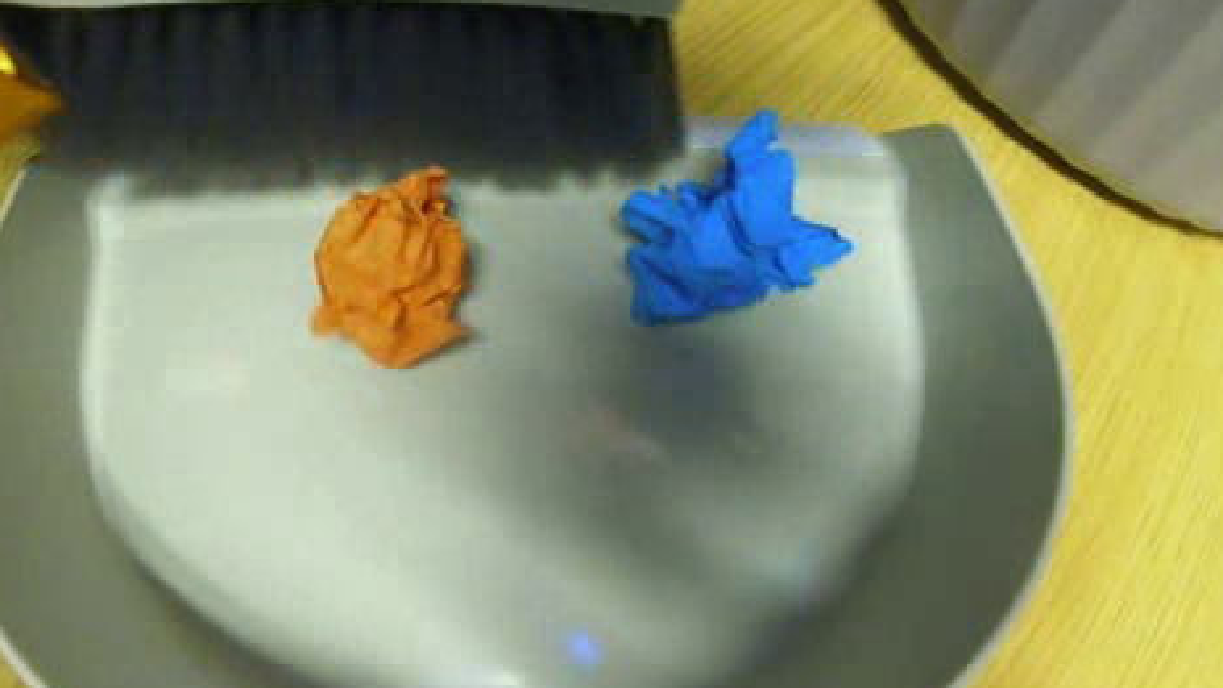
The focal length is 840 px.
**Question:** Is the breadth of the orange paper wad @ column 396, row 264 smaller than 70 mm?
**Answer:** Yes

**Question:** How far into the scene is the grey dustpan @ column 504, row 496, counting from the camera in mm? Digits only.
**Answer:** 179

**Question:** Estimate how far the orange paper wad @ column 396, row 264 lies from the grey dustpan @ column 504, row 496 in the physical scene. Report lengths in mm. Digits only.
**Answer:** 61

**Question:** How far does the orange paper wad @ column 396, row 264 lie from the point of view of this shot in mm? Digits only.
**Answer:** 179

